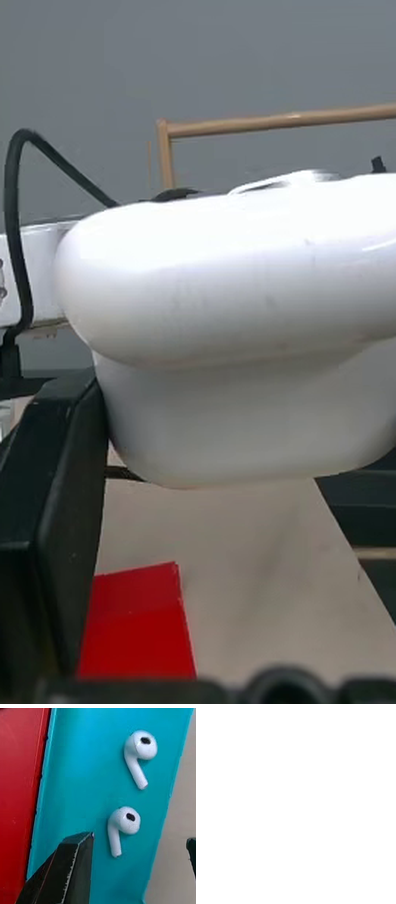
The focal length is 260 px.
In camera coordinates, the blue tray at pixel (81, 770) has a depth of 0.135 meters.
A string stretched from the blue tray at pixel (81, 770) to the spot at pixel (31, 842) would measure 0.046 meters.
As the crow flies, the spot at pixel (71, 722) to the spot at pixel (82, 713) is 0.007 meters.
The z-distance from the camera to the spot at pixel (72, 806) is 0.137 meters.
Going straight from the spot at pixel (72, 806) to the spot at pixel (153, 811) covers 0.046 meters.
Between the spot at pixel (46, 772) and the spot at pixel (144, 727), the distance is 0.057 meters.
